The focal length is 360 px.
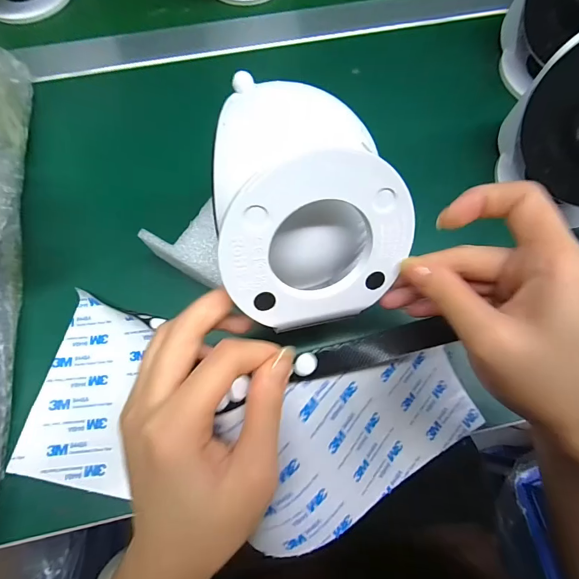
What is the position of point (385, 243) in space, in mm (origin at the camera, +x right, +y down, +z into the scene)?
(44, -20, 162)

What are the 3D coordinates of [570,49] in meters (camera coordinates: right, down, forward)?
(0.169, -0.142, 0.213)

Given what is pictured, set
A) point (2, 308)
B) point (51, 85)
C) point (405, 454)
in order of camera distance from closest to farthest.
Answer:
point (405, 454) → point (2, 308) → point (51, 85)

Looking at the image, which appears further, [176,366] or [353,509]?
[353,509]

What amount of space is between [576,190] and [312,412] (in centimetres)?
22.0

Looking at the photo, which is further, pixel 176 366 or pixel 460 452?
pixel 460 452

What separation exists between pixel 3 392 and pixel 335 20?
16.17 inches

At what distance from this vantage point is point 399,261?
170 millimetres

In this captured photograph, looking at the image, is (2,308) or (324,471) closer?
(324,471)

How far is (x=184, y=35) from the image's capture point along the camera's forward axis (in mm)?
359

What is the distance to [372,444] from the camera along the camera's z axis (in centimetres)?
20.5

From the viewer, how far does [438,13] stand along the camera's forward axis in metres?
0.341

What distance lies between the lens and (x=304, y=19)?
0.358 meters

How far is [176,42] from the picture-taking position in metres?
0.359

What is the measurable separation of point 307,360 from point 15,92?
307mm

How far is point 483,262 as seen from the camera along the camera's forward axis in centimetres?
16.0

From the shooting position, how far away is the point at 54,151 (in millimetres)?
332

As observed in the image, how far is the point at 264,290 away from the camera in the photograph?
0.160 m

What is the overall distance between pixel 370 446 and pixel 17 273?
0.858 ft

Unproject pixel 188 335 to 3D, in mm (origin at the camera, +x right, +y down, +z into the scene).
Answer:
(-42, 20, 154)

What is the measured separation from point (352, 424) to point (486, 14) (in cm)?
37.3

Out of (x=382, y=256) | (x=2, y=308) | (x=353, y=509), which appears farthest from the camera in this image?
(x=2, y=308)

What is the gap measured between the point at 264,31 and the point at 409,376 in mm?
349
